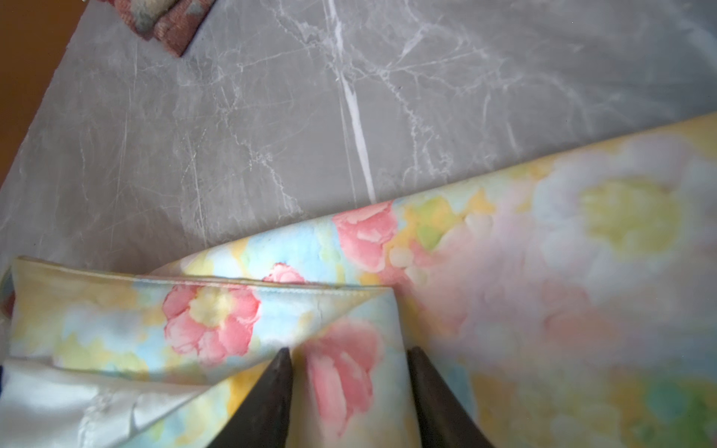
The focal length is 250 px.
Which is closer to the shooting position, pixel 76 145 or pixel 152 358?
pixel 152 358

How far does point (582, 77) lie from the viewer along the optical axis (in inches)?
3.90

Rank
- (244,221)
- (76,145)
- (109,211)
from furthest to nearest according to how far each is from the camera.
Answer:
1. (76,145)
2. (109,211)
3. (244,221)

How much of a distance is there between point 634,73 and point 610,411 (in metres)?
0.109

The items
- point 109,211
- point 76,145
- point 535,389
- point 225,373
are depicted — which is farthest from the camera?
point 76,145

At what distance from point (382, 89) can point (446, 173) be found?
5.5 centimetres

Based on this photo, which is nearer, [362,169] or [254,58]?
[362,169]

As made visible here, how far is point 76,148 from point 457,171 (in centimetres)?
36.1

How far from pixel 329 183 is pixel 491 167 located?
76 mm

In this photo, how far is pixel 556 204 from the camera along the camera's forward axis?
8.5 centimetres

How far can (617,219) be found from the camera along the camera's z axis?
79 mm

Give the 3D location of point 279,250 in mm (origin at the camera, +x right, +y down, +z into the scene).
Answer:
(-32, 14, 116)

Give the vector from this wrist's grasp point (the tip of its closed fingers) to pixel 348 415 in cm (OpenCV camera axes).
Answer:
(0.1, 0.5, -1.9)

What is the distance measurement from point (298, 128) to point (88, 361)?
0.496 feet

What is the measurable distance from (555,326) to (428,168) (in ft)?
0.234

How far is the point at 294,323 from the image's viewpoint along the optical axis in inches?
4.15

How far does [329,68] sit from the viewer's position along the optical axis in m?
0.148

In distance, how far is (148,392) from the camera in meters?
0.109

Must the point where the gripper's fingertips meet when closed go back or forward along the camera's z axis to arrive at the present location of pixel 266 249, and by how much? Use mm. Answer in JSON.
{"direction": "forward", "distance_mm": 24}

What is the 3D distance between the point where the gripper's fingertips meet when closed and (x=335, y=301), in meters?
0.021

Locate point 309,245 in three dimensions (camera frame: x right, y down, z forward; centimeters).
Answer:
(-1.8, 1.2, 11.1)

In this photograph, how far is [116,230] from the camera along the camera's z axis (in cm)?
20.4

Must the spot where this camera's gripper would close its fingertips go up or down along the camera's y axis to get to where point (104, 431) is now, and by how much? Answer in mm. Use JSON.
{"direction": "down", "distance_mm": 36}

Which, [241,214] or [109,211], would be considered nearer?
[241,214]

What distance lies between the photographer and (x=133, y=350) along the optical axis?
0.384 feet

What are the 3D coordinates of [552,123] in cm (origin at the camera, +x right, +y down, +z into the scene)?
(8.1, -3.5, 10.0)

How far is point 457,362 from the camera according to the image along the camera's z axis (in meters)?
0.088
